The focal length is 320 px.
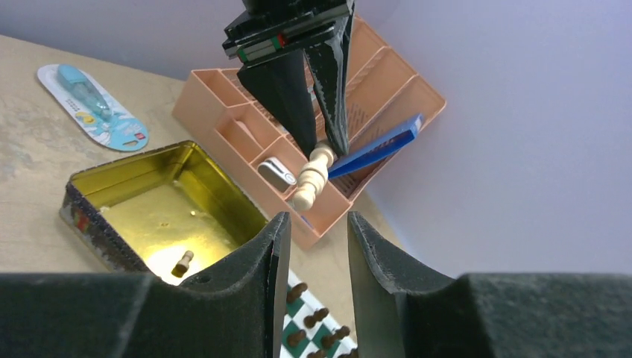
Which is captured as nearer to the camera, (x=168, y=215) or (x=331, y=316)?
(x=168, y=215)

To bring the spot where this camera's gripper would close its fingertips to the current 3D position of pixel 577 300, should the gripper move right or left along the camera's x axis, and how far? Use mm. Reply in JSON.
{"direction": "right", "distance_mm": 28}

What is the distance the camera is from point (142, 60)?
1.892 feet

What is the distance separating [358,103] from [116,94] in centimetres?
46.0

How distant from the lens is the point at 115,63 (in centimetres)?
55.3

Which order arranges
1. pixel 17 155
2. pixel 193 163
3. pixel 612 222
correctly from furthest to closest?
pixel 612 222 → pixel 193 163 → pixel 17 155

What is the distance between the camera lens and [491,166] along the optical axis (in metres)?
0.64

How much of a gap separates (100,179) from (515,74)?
700 mm

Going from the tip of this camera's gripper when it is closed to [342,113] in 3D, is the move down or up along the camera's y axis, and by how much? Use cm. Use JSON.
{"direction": "up", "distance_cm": 6.2}

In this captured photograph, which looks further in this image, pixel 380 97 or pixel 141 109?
pixel 380 97

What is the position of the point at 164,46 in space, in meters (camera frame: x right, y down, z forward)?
(-0.286, -0.250, 0.582)

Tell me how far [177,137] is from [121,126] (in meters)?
0.08

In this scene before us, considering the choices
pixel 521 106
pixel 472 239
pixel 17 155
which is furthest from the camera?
pixel 472 239

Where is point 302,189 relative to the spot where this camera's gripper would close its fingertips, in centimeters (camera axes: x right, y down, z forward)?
(-0.9, -1.2, 3.1)

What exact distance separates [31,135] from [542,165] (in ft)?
2.54

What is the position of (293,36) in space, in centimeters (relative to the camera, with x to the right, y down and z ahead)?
(-1.7, -8.5, 18.6)

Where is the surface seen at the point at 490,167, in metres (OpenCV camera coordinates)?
(0.336, -0.034, 0.644)

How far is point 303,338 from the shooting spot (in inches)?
16.39

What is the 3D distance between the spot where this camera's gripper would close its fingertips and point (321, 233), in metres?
0.37

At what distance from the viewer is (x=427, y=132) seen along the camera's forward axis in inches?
28.57

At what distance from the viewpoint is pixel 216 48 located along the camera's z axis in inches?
25.00

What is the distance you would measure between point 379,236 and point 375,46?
641 mm

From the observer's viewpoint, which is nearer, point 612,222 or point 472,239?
point 612,222

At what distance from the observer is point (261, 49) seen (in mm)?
189

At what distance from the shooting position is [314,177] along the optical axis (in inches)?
7.51

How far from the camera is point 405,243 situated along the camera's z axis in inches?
29.68

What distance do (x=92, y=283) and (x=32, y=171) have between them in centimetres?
42.5
